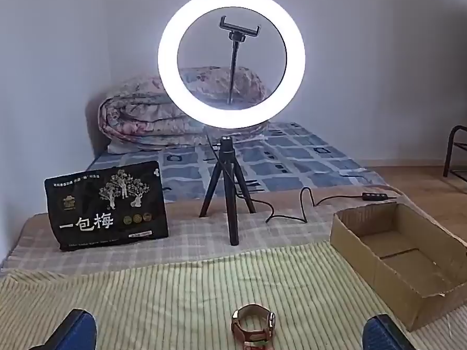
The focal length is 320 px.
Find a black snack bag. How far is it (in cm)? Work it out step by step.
Location: (107, 207)
Endpoints: (100, 169), (111, 245)
Size in the image = √((111 - 100)² + (245 - 169)²) = 77 px
Actual size ≈ 14.8 cm
Depth = focal length × actual size / size in the image = 320 × 14.8 / 77 = 61.5 cm
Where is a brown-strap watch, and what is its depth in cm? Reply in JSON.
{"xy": [253, 323], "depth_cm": 41.9}
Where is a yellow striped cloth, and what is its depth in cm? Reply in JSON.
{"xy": [131, 311], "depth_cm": 44.4}
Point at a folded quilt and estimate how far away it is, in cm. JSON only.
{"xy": [141, 112], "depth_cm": 122.5}
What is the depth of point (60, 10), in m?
0.815
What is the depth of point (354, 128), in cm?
188.0
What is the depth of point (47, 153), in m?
0.823
